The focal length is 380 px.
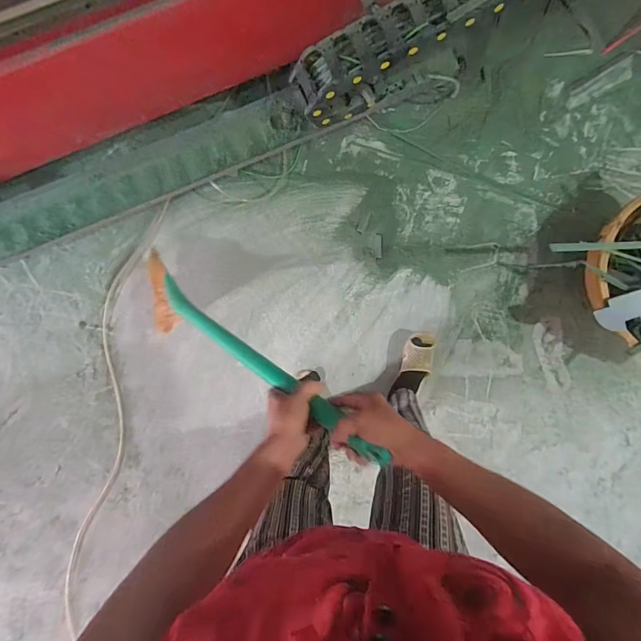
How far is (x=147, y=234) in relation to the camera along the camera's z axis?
112.2 centimetres

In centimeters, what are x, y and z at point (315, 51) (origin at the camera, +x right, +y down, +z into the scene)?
(-1.0, -58.7, 78.5)

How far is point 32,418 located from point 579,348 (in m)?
1.628

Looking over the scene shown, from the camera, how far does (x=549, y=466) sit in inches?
46.11

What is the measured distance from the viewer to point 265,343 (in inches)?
45.25

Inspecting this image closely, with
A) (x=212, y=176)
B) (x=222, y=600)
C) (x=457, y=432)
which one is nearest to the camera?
(x=222, y=600)

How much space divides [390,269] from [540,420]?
2.144 ft

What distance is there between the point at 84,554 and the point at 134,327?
0.651 metres

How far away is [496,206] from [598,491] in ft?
3.027

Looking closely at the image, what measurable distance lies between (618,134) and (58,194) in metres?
1.613

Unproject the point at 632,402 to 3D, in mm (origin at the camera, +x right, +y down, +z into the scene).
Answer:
(971, 250, 1156)

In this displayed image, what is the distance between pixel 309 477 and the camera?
801 millimetres

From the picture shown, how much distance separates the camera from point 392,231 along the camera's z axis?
43.74 inches

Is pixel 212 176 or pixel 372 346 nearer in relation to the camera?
pixel 212 176

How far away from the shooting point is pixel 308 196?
1.126m

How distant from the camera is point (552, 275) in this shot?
1106 mm

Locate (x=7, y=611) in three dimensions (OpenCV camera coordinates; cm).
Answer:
(-87.9, 81.3, 123.7)

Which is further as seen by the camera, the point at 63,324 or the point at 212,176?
the point at 63,324

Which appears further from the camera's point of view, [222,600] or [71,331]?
[71,331]

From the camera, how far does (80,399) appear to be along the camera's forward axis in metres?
1.193

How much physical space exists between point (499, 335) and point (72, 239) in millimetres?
1287

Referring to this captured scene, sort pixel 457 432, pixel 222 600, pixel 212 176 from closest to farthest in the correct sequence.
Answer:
pixel 222 600, pixel 212 176, pixel 457 432

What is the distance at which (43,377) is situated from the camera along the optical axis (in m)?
1.192
